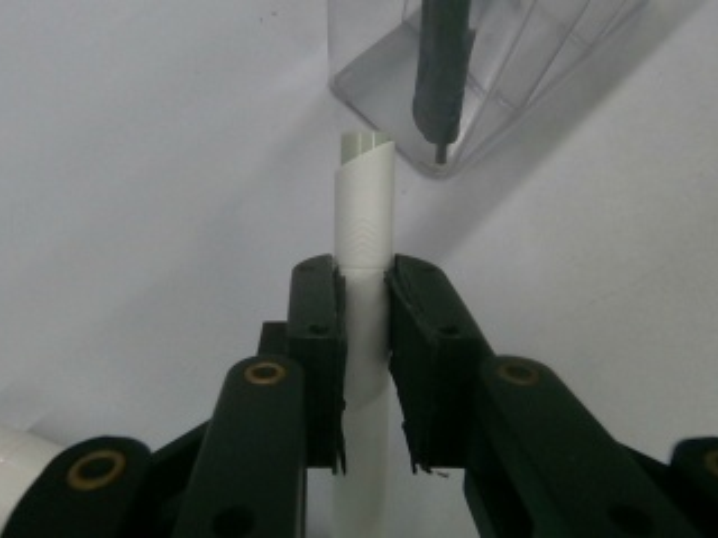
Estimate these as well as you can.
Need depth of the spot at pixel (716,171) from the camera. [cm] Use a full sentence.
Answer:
From where the picture was taken, the spot at pixel (716,171) is about 18.1 cm away.
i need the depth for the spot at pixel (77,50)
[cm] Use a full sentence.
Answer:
Measured from the camera, the spot at pixel (77,50) is 18.1 cm away.
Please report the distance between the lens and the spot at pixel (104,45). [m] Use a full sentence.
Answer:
Looking through the camera, the spot at pixel (104,45) is about 0.182 m away.
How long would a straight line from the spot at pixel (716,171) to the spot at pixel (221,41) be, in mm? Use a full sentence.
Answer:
Between the spot at pixel (716,171) and the spot at pixel (221,41), the distance is 187 mm.
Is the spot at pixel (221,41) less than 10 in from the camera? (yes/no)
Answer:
Yes.
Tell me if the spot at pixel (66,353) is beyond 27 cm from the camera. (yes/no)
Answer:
No.
